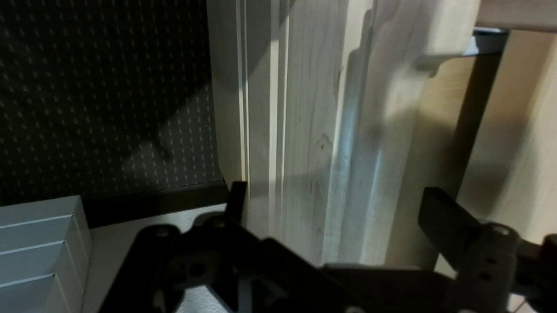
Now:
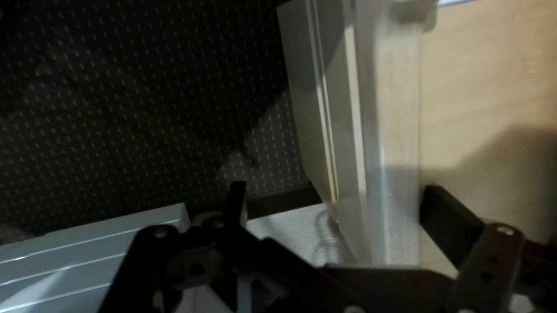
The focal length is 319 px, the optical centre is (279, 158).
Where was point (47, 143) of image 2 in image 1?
out of view
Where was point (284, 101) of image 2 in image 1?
[205, 94]
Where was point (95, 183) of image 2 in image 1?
out of view
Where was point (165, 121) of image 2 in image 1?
[64, 99]
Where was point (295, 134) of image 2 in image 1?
[214, 129]
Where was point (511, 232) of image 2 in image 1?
on the gripper
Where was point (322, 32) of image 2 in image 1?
[248, 36]
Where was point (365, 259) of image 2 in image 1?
hidden
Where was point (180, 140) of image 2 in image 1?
[82, 123]
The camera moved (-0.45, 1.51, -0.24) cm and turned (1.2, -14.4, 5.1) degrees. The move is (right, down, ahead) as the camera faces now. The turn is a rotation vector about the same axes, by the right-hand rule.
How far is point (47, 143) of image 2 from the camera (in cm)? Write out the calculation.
Same point in image 1: out of view, so can't triangulate
Depth by eye ≈ 80.4 cm
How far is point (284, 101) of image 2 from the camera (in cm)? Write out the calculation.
Same point in image 1: (205, 94)
Lens distortion: small
Corrected for the turn = (205, 94) rotated by (-1.2, 14.4, -5.1) degrees = (282, 106)
Shift in y = 106 − 101 = 5 px, too small to triangulate
Depth by eye ≈ 85.3 cm
